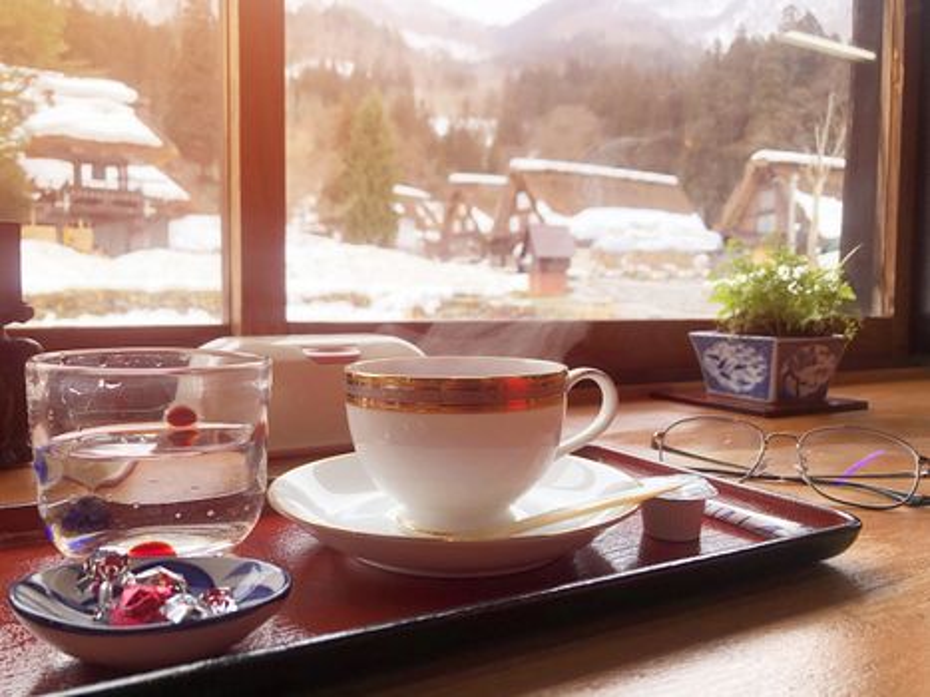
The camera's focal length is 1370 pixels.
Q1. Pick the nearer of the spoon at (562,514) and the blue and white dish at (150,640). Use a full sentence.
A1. Of the spoon at (562,514) and the blue and white dish at (150,640), nearest the camera position is the blue and white dish.

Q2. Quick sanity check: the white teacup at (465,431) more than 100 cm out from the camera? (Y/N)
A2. N

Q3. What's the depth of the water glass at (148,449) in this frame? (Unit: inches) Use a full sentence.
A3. The water glass at (148,449) sits 21.8 in from the camera.

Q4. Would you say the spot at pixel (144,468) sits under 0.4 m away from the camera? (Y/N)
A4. N

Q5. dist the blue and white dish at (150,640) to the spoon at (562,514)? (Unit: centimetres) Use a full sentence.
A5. From the blue and white dish at (150,640) to the spoon at (562,514) it is 18.4 cm.

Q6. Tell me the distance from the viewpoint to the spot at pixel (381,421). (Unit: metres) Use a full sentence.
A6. The camera sees the spot at pixel (381,421) at a depth of 0.538 m.

